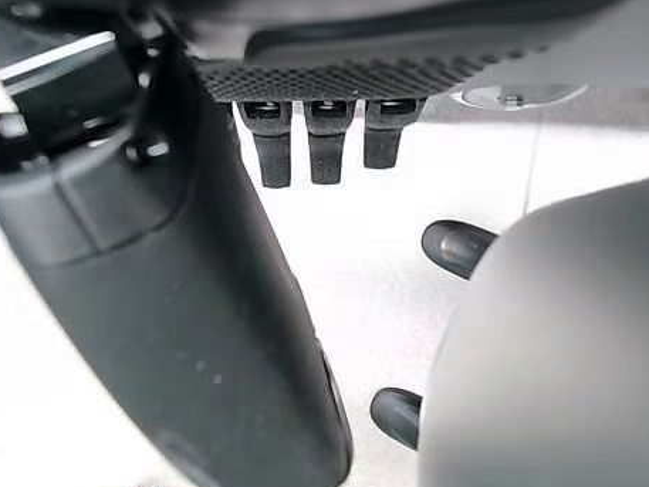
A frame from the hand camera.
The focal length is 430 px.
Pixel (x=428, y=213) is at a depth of 607 millimetres.
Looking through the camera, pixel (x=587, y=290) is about 68 millimetres away.
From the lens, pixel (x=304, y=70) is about 79 millimetres away.
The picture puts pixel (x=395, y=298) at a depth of 616 millimetres.
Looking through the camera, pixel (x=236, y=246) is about 64 millimetres away.
